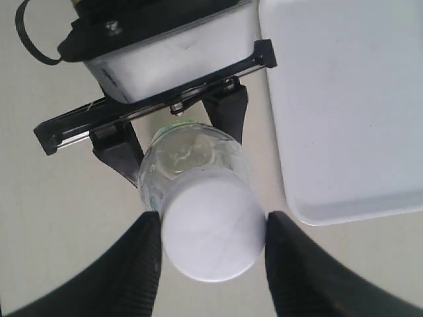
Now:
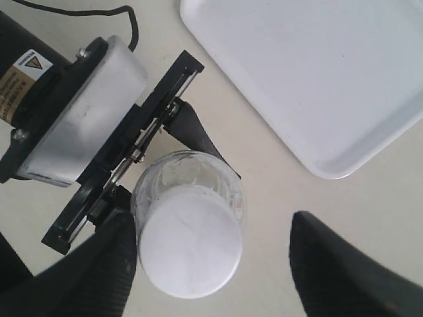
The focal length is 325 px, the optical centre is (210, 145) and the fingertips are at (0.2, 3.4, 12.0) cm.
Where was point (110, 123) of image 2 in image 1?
[196, 72]
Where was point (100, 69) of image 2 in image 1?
[228, 15]
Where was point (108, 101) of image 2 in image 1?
[210, 49]
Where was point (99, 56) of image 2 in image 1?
[231, 2]
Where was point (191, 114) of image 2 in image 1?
[243, 100]
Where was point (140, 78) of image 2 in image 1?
[249, 46]
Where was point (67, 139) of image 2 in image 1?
[156, 61]
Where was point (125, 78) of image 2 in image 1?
[240, 37]
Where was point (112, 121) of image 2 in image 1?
[198, 72]
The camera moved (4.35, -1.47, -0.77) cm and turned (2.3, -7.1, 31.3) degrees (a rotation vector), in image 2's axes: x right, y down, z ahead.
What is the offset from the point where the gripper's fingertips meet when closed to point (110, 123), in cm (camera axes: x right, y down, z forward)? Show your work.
Same point in image 1: (196, 72)
Lens distortion: small
Corrected for the turn = (196, 72) rotated by (-2.3, 7.1, -31.3) degrees = (202, 92)
Disparity in x = 202 - 110 = 92 px
Pixels from centre = 202 - 210 = -8 px
Depth = (focal length * move right - pixels from centre * move ahead) / disparity = (325 * 4.35 - (-8) * (-0.77)) / 92 = (1413.75 - 6.16) / 92 = 1407.59 / 92 = 15.3 cm
Right of the camera = (x - centre x) * depth / focal length = (110 - 210) * 15.3 / 325 = -4.7 cm
Down from the camera = (y - centre y) * depth / focal length = (123 - 145) * 15.3 / 325 = -1.0 cm
Offset = (right, down, depth) - fingertips = (-4.7, -1.0, 15.3) - (0.2, 3.4, 12.0) = (-4.9, -4.4, 3.3) cm
Would closing now pinch that exact spot? no
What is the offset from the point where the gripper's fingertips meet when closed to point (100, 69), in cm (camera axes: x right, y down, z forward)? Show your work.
Same point in image 1: (228, 15)
Lens distortion: small
Corrected for the turn = (228, 15) rotated by (-2.3, 7.1, -31.3) degrees = (200, 28)
Disparity in x = 200 - 100 = 100 px
Pixels from centre = 200 - 210 = -10 px
Depth = (focal length * move right - pixels from centre * move ahead) / disparity = (325 * 4.35 - (-10) * (-0.77)) / 100 = (1413.75 - 7.7) / 100 = 1406.05 / 100 = 14.1 cm
Right of the camera = (x - centre x) * depth / focal length = (100 - 210) * 14.1 / 325 = -4.8 cm
Down from the camera = (y - centre y) * depth / focal length = (69 - 145) * 14.1 / 325 = -3.3 cm
Offset = (right, down, depth) - fingertips = (-4.8, -3.3, 14.1) - (0.2, 3.4, 12.0) = (-5.0, -6.7, 2.1) cm
Would closing now pinch that exact spot? no
